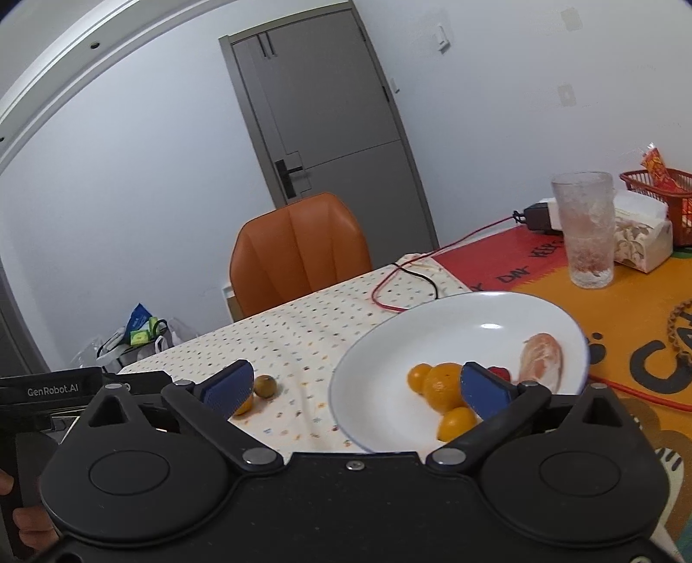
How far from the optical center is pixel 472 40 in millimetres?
789

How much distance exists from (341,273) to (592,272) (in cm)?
82.5

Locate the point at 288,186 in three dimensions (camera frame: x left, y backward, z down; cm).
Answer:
(40.4, -184.2, -59.7)

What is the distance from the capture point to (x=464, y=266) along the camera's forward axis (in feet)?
1.640

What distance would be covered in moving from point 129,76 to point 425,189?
2.179 meters

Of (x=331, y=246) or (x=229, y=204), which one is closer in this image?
(x=331, y=246)

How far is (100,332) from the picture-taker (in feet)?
6.232

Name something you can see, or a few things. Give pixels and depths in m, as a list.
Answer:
- plate [459,321]: 0.316 m

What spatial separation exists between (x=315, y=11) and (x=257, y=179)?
1203mm

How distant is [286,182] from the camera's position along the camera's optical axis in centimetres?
183.5

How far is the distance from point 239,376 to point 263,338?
0.398m

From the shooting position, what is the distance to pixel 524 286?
0.377 metres

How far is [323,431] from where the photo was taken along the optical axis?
263mm

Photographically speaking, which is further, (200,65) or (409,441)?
(200,65)

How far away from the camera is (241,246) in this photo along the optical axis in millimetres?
1066

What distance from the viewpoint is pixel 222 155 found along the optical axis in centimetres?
173.3

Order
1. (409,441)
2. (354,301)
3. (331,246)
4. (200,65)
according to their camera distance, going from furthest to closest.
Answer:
(200,65), (331,246), (354,301), (409,441)

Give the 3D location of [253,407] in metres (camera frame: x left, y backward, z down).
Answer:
(0.113, -0.328, 0.135)
